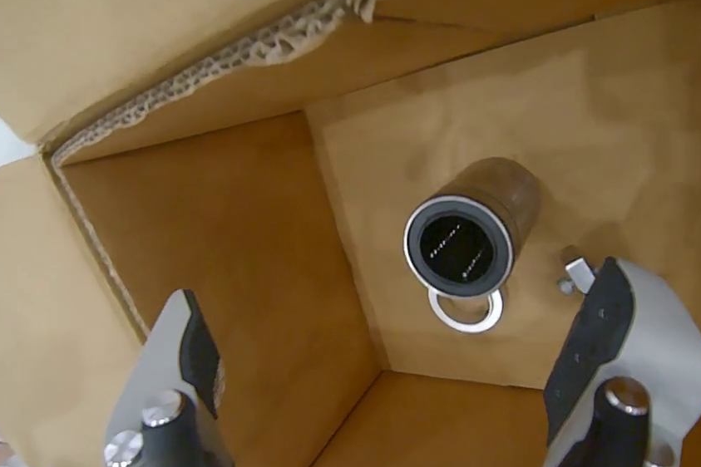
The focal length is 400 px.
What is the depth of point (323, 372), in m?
0.281
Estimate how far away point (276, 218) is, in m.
0.245
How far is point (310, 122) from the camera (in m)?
0.264
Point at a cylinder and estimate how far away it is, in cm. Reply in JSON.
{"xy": [466, 234], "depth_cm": 19.2}
